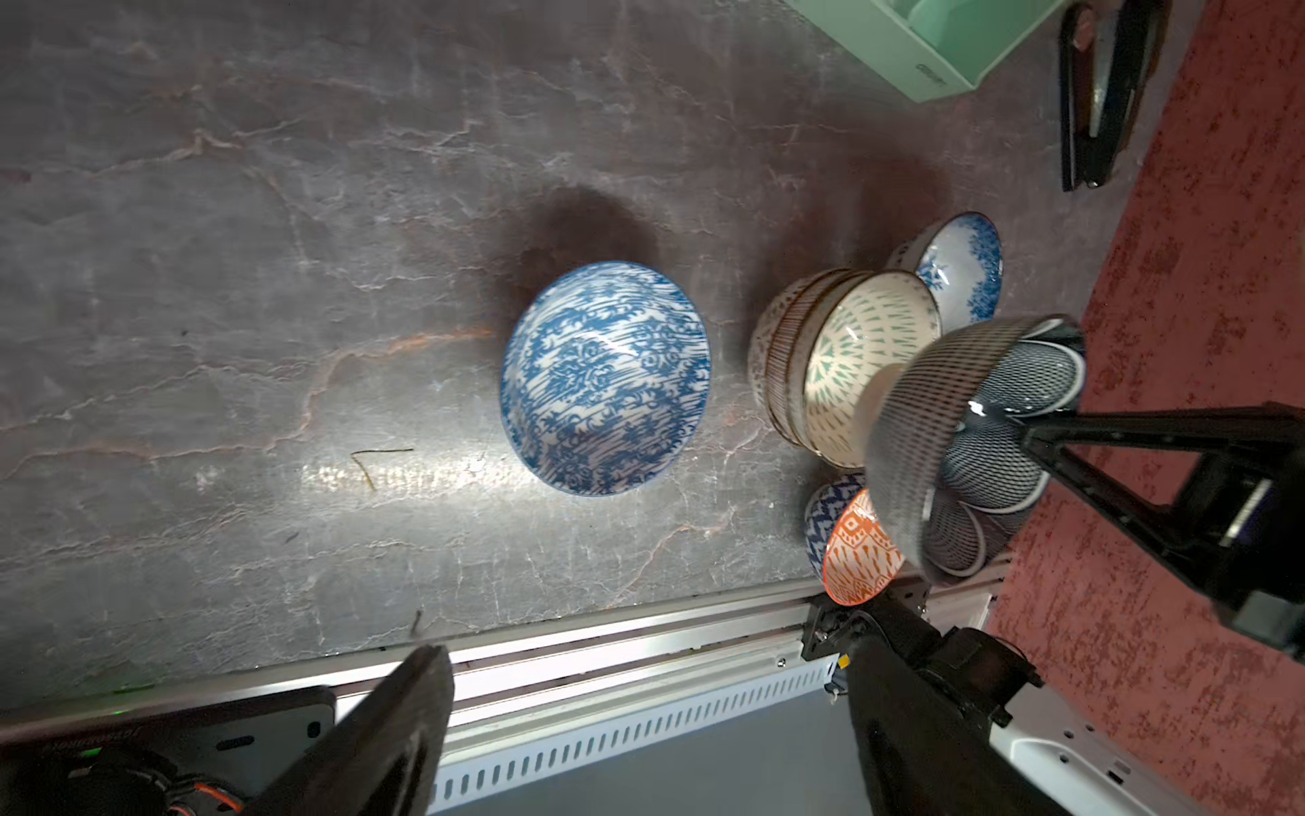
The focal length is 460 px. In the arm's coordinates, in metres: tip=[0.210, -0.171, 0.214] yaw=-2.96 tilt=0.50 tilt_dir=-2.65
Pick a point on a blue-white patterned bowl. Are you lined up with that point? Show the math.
Blue-white patterned bowl: at (609, 355)
Where the gripper would land: (506, 427)
Gap right in the image ≈ 0.072 m
Gap up in the image ≈ 0.016 m
Image right, in the arm's axes = (cos(yaw), sin(yaw)) = (cos(-2.96), sin(-2.96)) = (-0.984, -0.181)
Image up, in the arm's axes = (-sin(yaw), cos(yaw)) = (0.181, -0.984)
Move = gap right · image right + gap up · image up = 0.072 · (-0.984, -0.181) + 0.016 · (0.181, -0.984) = (-0.068, -0.029) m
Target = tip + move = (0.210, -0.171) + (-0.068, -0.029) = (0.142, -0.200) m
Length of the move = √((-0.068)² + (-0.029)²) = 0.074 m
Lined up (within 0.02 m)? 0.074 ≥ 0.02, so no
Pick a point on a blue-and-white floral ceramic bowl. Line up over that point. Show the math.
Blue-and-white floral ceramic bowl: at (953, 256)
Where the gripper would land: (506, 427)
Gap right in the image ≈ 0.374 m
Gap up in the image ≈ 0.066 m
Image right, in the arm's axes = (cos(yaw), sin(yaw)) = (cos(-2.96), sin(-2.96)) = (-0.984, -0.181)
Image up, in the arm's axes = (-sin(yaw), cos(yaw)) = (0.181, -0.984)
Move = gap right · image right + gap up · image up = 0.374 · (-0.984, -0.181) + 0.066 · (0.181, -0.984) = (-0.356, -0.133) m
Target = tip + move = (0.210, -0.171) + (-0.356, -0.133) = (-0.146, -0.304) m
Length of the move = √((-0.356)² + (-0.133)²) = 0.380 m
Lined up before moving (within 0.02 m)? 0.380 ≥ 0.02, so no
